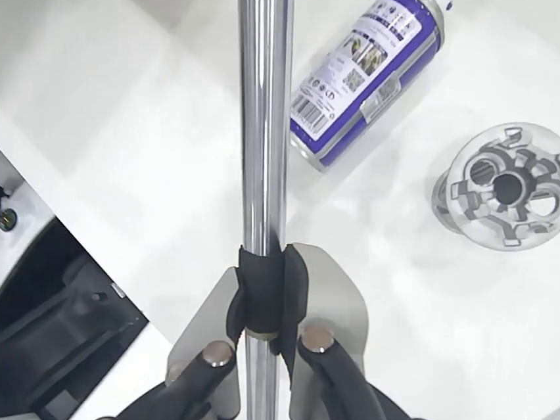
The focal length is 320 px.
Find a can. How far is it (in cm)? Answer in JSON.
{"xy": [398, 35], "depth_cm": 15.8}
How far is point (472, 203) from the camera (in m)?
0.15
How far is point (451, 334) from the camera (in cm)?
21.1
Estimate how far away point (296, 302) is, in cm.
10.4
